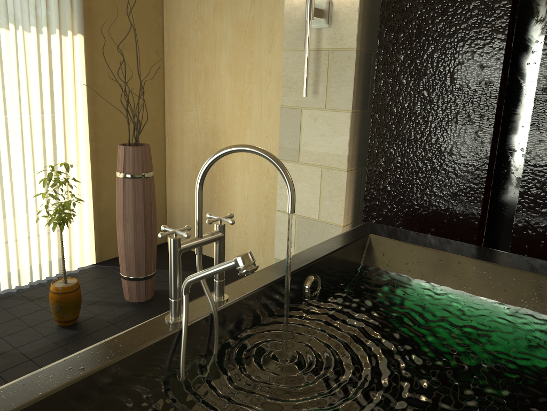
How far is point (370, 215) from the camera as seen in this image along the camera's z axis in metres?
2.50

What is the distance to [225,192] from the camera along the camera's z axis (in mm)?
3557

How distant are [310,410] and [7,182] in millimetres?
2582

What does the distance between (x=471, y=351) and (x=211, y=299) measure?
76 centimetres

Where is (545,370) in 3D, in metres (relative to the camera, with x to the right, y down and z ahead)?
(0.73, 0.47, 1.28)

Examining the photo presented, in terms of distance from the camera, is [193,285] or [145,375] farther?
[193,285]

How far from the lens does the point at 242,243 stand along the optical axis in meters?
3.53

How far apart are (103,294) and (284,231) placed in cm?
125

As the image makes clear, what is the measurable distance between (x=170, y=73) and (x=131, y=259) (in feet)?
5.21

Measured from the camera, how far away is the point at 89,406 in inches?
39.8

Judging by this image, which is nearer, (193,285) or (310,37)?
(310,37)

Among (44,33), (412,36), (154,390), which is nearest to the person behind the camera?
(154,390)

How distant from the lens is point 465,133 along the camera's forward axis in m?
2.14

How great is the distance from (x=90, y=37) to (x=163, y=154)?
1053mm

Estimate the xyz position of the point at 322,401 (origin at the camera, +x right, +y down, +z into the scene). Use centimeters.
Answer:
(11, 47, 111)

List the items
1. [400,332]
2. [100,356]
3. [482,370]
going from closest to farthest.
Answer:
1. [100,356]
2. [482,370]
3. [400,332]

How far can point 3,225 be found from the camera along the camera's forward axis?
9.64 feet

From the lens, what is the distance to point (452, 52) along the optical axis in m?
2.12

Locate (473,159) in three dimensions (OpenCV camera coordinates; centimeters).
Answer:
(90, -18, 214)

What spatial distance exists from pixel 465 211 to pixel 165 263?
88.7 inches

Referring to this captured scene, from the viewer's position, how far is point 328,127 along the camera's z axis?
8.37ft

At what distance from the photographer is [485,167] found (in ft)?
6.94
